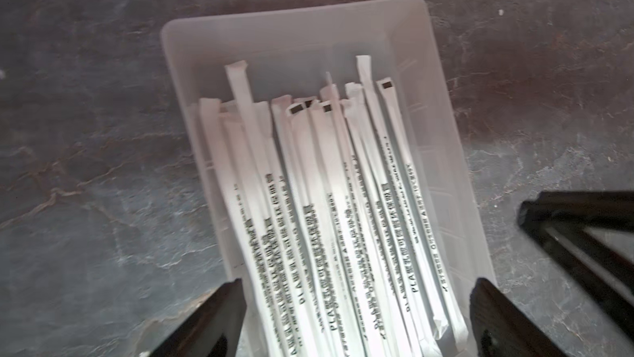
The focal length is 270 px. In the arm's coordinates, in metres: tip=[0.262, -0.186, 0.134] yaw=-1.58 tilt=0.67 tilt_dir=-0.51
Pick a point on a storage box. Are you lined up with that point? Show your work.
Storage box: at (297, 44)
Where the gripper would land if lowered vertically: (298, 227)
Error right in the picture: about -0.004 m
Error up in the picture: about 0.134 m
Picture right, in the arm's axes = (cos(yaw), sin(yaw)) = (cos(-1.58), sin(-1.58)) = (-0.009, -1.000)
Picture up, in the arm's axes = (-sin(yaw), cos(yaw)) = (1.000, -0.009)
Move = error right * picture right + error up * picture up = -0.004 * (-0.009, -1.000) + 0.134 * (1.000, -0.009) = (0.134, 0.003) m
Target = tip + move = (0.262, -0.186) + (0.134, 0.003) = (0.396, -0.183) m
Distance to move = sqrt(0.134^2 + 0.003^2) = 0.134 m
Lined up (within 0.02 m)? 0.134 >= 0.02, so no
